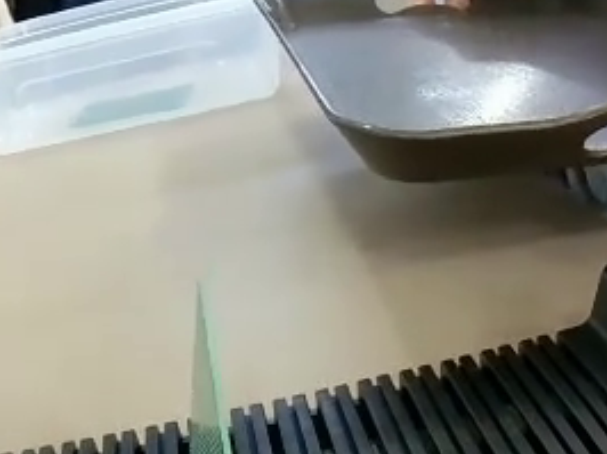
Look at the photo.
In this picture, how far from the camera is the black ribbed rack at (583, 450), in millimeters? 245
Please compare the spot at pixel (489, 62) and the spot at pixel (245, 327) and say which is nearer to the camera. spot at pixel (245, 327)
camera to the spot at pixel (274, 144) distance pls
Use millimeters. 642
